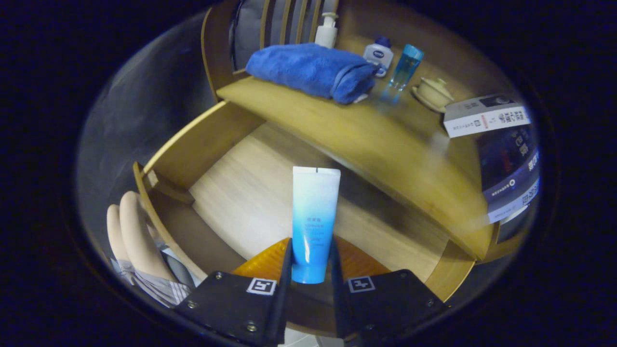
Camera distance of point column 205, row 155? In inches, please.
7.7 in.
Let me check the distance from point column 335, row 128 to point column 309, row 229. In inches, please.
4.5 in.
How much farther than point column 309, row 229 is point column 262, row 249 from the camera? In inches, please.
2.4 in.
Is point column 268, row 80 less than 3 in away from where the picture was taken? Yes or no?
No.
